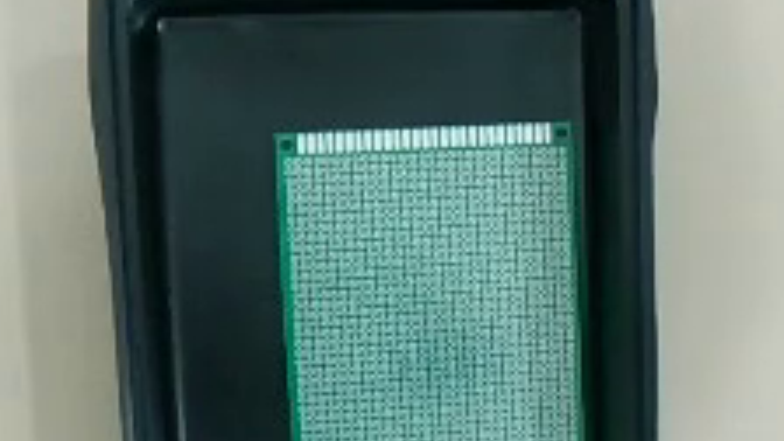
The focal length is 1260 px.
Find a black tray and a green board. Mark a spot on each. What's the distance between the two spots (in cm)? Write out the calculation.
Black tray: pixel (236, 43), depth ~ 32.4 cm
Green board: pixel (428, 243), depth ~ 33.5 cm
Difference across the image ~ 7.3 cm
Depth difference = 33.5 - 32.4 = 1.1 cm
Total distance = sqrt(difference across the image**2 + depth difference**2) = sqrt(7.3**2 + 1.1**2) = 7.4 cm
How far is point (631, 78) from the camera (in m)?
0.31
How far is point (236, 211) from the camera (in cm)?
32.8
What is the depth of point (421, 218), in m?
0.33
